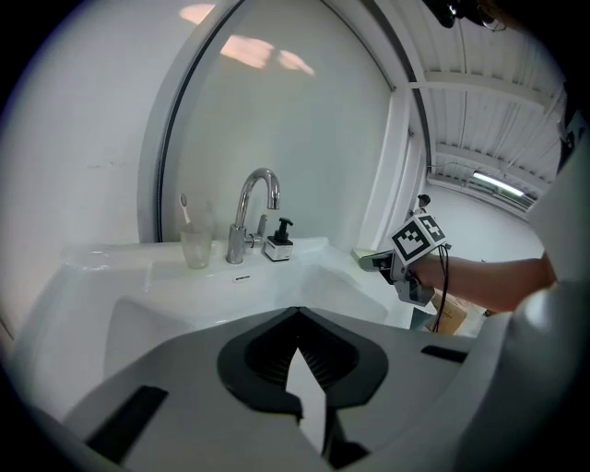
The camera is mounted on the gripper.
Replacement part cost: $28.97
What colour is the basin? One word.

White

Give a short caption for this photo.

Gripper view of a bathroom sink

I'd like the distance from the camera to the soap bottle at (277, 242).

approx. 17.3 inches

What distance is pixel (410, 300) from the camera at?

approx. 8.2 inches

Tell me how far into the scene pixel (301, 206) sits, measured from the camera.

approx. 29.2 inches

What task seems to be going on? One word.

Cleaning

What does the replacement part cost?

The replacement part costs $28.97.

